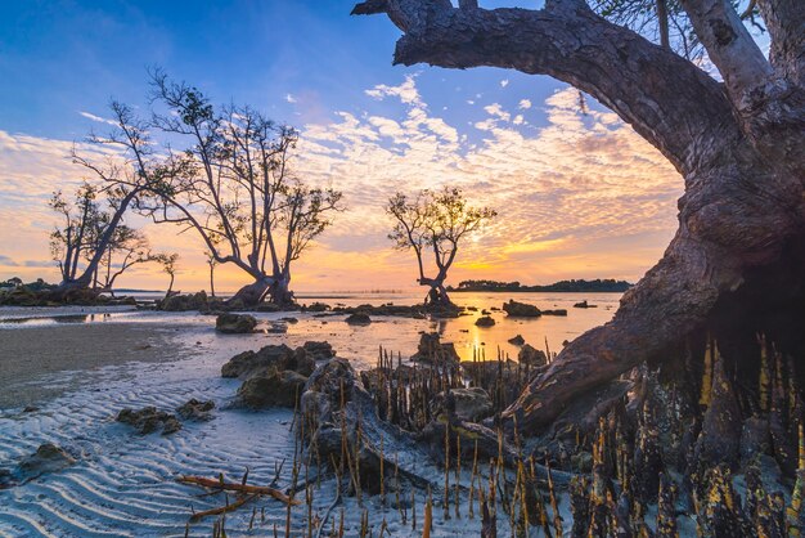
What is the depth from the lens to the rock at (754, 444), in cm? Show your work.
Edge pixels: (755, 416), (755, 461)
True size across the view ~ 32.0 cm
Size in pixels = 461 - 416 = 45 px
Focal length ~ 420 px
Distance from the camera = focal length * true size / size in pixels = 420 * 32.0 / 45 = 298.7 cm
